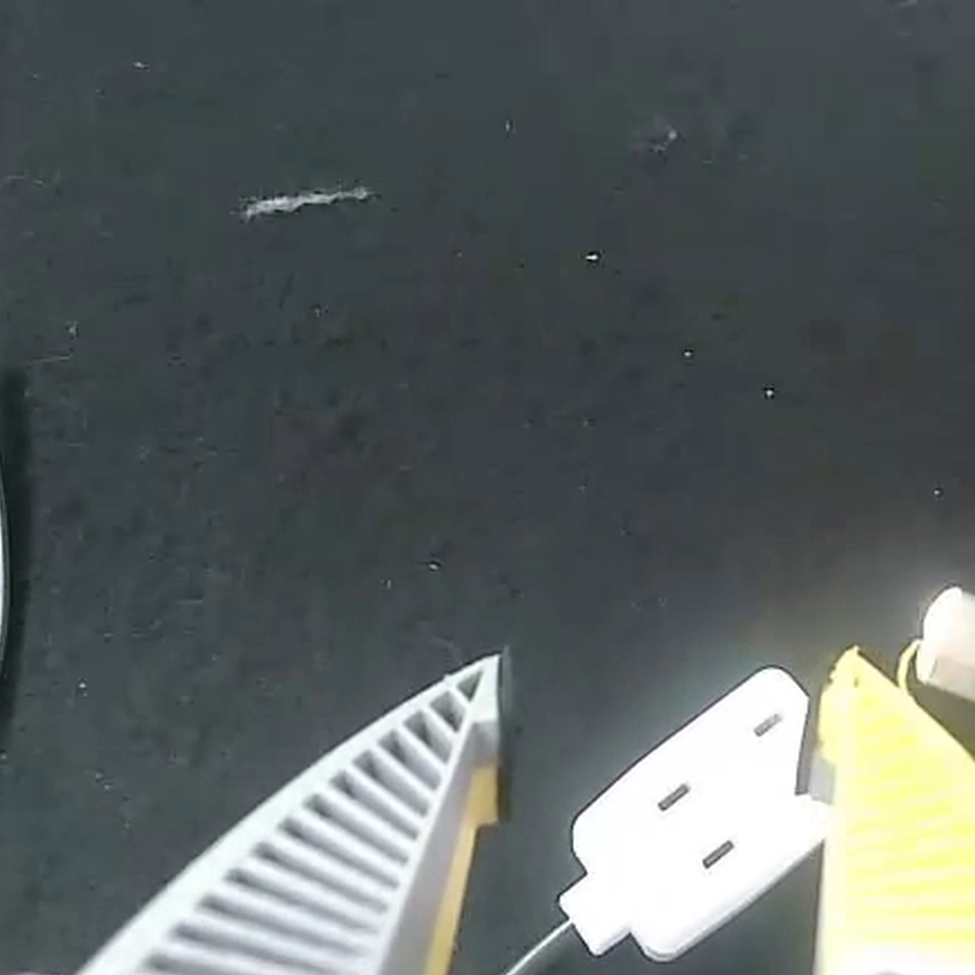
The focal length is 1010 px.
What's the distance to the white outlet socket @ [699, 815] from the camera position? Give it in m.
about 0.173m
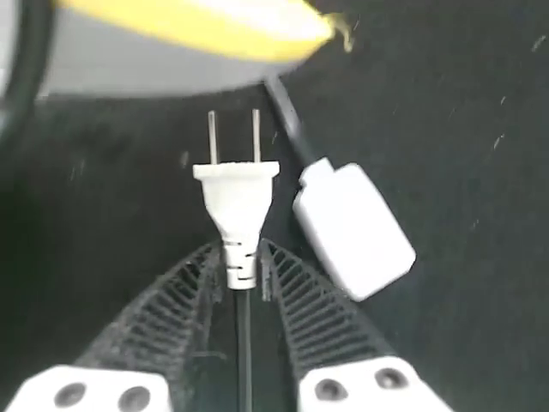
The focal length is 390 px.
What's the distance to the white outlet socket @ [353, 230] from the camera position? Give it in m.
about 0.153m
